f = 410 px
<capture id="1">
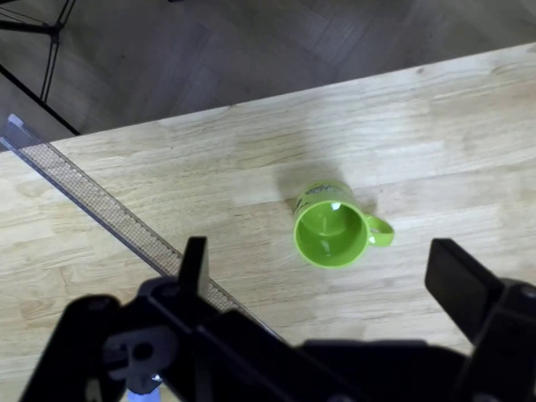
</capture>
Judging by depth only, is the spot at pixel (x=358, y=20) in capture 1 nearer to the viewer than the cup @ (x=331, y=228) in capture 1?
Nope.
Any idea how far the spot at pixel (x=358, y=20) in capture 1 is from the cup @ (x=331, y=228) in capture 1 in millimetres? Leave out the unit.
794
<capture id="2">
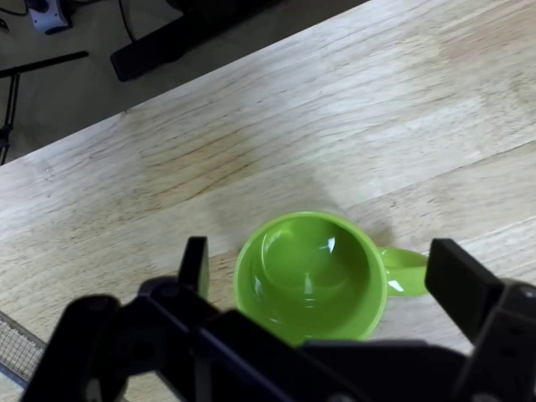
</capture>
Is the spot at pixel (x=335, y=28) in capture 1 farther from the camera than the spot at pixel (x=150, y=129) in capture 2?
Yep.
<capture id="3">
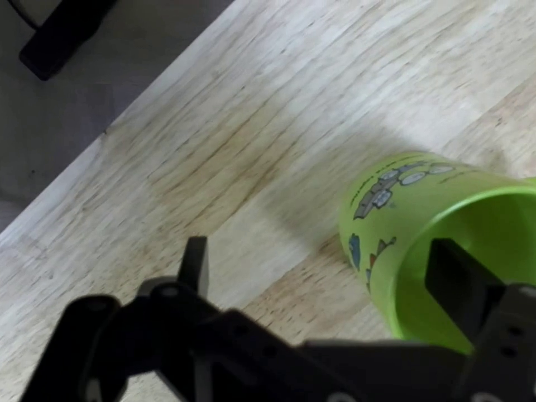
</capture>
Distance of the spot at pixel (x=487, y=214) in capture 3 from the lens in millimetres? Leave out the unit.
227
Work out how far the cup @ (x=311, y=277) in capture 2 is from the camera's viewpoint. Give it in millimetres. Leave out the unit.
319
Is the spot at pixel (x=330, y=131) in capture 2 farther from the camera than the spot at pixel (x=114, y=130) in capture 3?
Yep.
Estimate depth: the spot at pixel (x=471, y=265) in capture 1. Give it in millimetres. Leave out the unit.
136
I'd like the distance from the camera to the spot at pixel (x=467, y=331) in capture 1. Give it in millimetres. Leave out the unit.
137
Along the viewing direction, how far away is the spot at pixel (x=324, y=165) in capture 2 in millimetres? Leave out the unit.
320
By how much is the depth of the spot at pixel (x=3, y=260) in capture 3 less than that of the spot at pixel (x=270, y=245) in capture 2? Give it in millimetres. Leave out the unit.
63
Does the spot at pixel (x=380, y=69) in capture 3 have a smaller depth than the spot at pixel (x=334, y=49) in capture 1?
Yep.
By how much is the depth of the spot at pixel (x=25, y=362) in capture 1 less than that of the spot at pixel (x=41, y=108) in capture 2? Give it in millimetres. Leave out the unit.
394
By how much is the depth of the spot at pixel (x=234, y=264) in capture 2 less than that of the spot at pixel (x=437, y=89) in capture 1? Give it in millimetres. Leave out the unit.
173
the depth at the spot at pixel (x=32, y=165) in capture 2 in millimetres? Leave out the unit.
342
